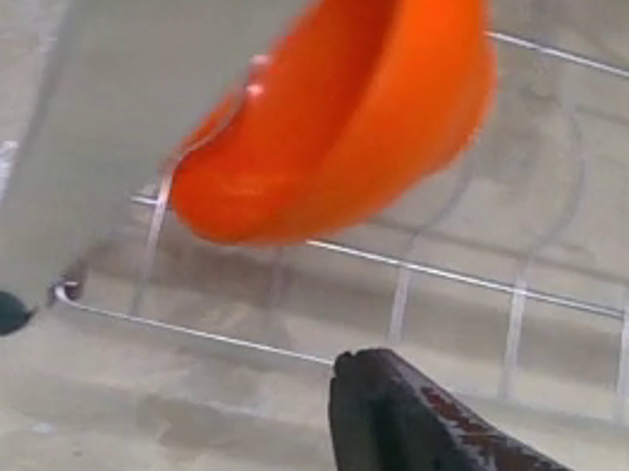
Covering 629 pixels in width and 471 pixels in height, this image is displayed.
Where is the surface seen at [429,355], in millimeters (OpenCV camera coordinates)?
(38, 40, 361)

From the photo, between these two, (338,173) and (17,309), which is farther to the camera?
(17,309)

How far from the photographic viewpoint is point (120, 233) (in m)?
0.33

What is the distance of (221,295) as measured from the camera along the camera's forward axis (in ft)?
1.11

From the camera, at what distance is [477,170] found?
38.0 cm

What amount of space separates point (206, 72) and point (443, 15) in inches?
5.13

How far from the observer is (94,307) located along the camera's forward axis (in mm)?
320

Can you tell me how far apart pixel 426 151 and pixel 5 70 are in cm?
15.3

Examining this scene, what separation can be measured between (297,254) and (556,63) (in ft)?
0.42

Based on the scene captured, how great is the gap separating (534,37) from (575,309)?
0.338 feet

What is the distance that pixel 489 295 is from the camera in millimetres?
373

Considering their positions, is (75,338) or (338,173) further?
(75,338)

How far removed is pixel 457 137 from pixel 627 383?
6.38 inches

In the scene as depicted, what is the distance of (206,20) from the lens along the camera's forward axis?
0.10 meters

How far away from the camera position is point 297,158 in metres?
0.24

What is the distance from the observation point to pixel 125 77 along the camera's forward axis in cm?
12.0

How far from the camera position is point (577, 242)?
0.39 meters

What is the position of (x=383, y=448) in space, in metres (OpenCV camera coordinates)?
(0.008, 0.027, 0.133)

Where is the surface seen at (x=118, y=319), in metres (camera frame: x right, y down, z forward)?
(-0.063, 0.027, 0.325)

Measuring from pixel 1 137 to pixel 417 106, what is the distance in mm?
153
